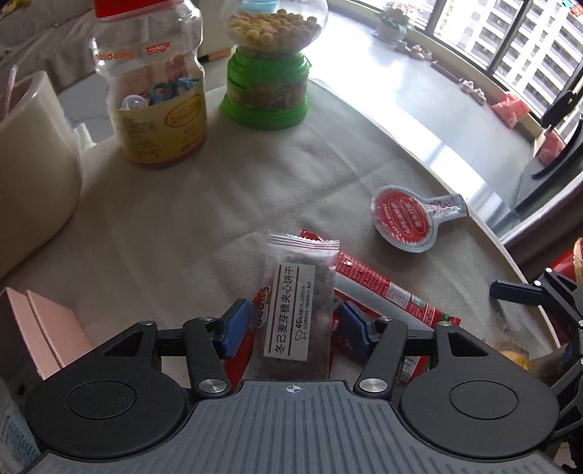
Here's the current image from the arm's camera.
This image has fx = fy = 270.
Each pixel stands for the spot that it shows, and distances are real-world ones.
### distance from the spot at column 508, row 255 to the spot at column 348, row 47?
1984 millimetres

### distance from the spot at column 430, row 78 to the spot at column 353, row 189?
2136 millimetres

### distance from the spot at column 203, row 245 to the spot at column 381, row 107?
1401 millimetres

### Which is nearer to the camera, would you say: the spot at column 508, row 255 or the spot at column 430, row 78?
The spot at column 508, row 255

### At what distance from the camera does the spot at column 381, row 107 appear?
1263 millimetres

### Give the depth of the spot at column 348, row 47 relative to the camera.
1589 millimetres

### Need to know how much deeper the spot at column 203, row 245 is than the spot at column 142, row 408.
131 millimetres

